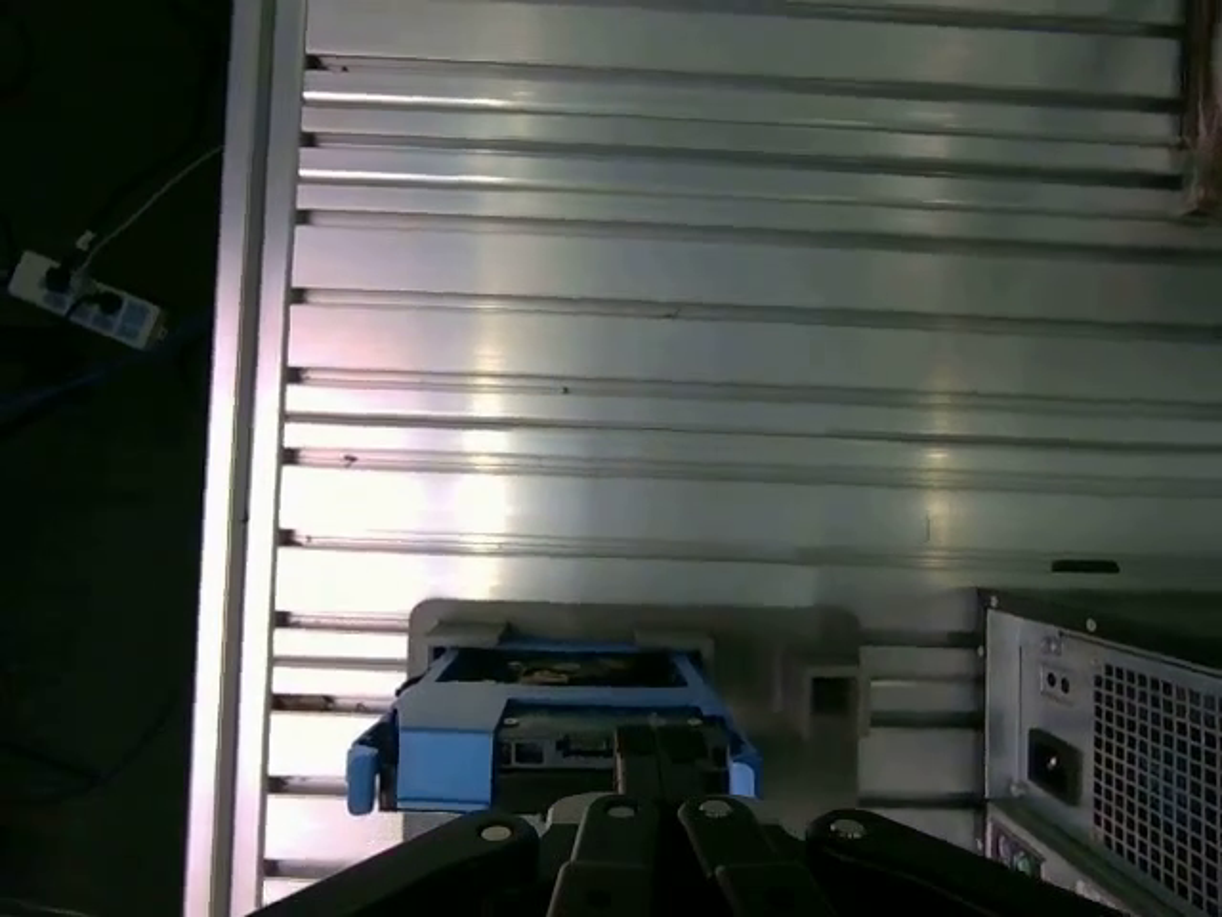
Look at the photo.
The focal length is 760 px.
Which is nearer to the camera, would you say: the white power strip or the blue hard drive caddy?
The blue hard drive caddy.

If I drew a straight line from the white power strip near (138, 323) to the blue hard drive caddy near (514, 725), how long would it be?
About 121.8 cm.

